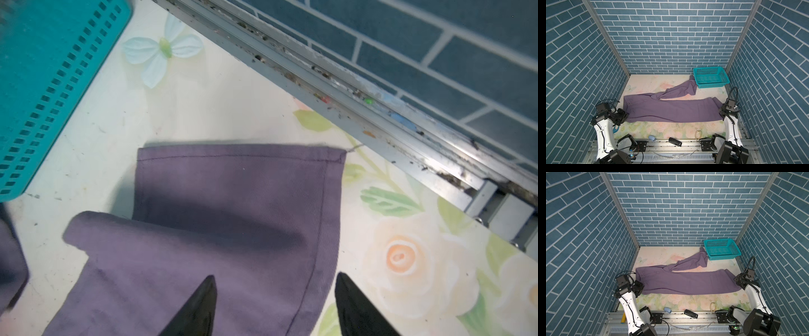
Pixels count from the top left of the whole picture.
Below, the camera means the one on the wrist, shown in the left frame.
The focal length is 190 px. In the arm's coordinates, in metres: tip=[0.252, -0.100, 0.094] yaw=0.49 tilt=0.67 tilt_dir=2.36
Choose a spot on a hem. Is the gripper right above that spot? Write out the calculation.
Hem: at (232, 150)
Where the gripper would land: (290, 247)
Error right in the picture ≈ -0.058 m
Error up in the picture ≈ 0.090 m
Picture right, in the arm's axes = (cos(yaw), sin(yaw)) = (cos(0.49), sin(0.49)) = (0.882, 0.471)
Picture up, in the arm's axes = (-sin(yaw), cos(yaw)) = (-0.471, 0.882)
Move = error right * picture right + error up * picture up = -0.058 * (0.882, 0.471) + 0.090 * (-0.471, 0.882) = (-0.094, 0.052) m
Target = tip + move = (0.252, -0.100) + (-0.094, 0.052) = (0.158, -0.048) m
Length of the move = sqrt((-0.094)^2 + 0.052^2) = 0.107 m
Lined up (within 0.02 m)? 0.107 >= 0.02, so no
